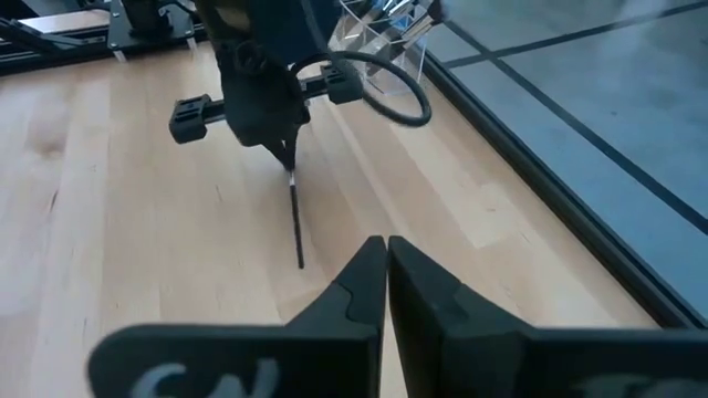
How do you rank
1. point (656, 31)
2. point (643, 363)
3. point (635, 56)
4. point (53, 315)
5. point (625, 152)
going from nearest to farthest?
point (643, 363), point (53, 315), point (625, 152), point (635, 56), point (656, 31)

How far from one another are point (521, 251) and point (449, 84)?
0.25m

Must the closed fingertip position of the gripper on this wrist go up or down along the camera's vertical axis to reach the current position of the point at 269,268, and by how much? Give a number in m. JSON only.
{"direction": "down", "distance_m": 0.045}

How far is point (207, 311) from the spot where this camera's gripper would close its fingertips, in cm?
24.7

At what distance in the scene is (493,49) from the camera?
2.26 metres

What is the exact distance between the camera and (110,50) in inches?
21.55

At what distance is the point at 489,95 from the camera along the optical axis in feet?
6.40

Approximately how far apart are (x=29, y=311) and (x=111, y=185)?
142 mm

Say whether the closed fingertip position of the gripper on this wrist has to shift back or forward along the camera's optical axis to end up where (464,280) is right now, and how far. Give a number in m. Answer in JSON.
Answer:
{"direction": "forward", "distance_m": 0.211}

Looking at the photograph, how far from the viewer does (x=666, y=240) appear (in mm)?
1361

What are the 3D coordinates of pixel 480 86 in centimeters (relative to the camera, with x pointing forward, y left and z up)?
(199.6, -69.7, 61.7)

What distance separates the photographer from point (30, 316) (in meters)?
0.30

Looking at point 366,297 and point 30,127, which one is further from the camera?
point 30,127

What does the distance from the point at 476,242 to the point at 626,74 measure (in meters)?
2.40

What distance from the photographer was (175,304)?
0.30 m

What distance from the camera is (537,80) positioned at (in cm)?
204.5

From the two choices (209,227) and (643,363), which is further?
(209,227)

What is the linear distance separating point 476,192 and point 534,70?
2.10 meters

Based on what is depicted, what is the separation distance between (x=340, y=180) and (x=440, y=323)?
0.34 metres

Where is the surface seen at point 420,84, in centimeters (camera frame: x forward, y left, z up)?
(50.8, -9.3, 16.0)

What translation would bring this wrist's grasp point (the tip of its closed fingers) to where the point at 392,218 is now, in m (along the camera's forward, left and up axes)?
(0.254, -0.027, -0.002)

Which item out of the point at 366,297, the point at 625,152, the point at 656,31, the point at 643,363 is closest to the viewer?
the point at 643,363

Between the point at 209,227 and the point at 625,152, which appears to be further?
the point at 625,152

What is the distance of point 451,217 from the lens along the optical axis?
36.5 cm

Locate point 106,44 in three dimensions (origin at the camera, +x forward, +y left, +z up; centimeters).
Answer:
(55.2, 38.4, 23.7)

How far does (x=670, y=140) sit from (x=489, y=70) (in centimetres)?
95.6

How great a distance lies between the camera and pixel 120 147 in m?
0.43
